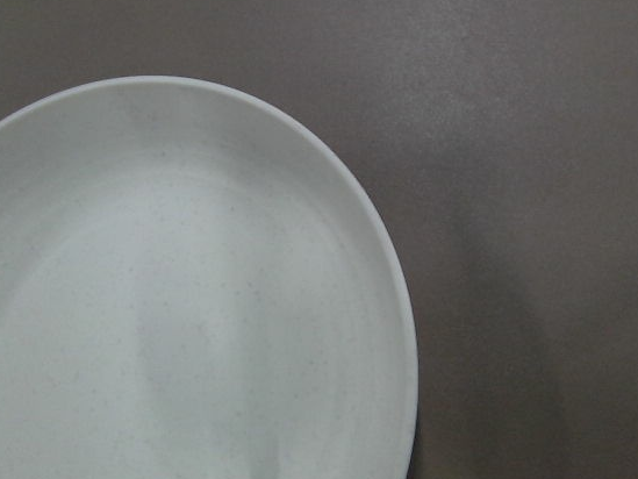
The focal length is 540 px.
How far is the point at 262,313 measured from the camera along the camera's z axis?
183 mm

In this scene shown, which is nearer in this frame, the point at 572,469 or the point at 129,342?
the point at 572,469

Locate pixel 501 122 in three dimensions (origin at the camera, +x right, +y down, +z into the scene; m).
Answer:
(0.064, -0.041, 0.185)

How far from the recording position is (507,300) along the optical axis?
171 millimetres

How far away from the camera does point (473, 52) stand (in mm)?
194

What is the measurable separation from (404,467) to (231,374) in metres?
0.065

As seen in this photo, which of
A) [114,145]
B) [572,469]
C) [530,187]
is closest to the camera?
[572,469]

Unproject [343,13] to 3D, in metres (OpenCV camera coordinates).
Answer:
(0.010, -0.089, 0.211)

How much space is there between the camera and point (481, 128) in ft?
0.612

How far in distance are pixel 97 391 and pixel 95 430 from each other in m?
0.013

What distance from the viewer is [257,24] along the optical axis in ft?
0.717

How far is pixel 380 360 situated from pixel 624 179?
3.91 inches

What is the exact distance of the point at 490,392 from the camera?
0.165m

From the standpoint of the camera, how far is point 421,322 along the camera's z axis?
175mm

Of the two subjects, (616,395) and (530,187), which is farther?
(530,187)

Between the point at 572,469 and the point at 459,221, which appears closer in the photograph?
the point at 572,469

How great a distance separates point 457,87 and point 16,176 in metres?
0.163

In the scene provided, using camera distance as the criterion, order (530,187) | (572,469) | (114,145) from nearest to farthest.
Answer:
(572,469) < (530,187) < (114,145)

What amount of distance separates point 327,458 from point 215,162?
107 mm

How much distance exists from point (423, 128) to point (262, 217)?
0.066 metres

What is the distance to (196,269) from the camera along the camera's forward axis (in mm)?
192

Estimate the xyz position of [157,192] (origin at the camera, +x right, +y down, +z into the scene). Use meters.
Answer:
(-0.060, -0.018, 0.202)

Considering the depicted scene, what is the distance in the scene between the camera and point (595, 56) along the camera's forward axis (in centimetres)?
18.4
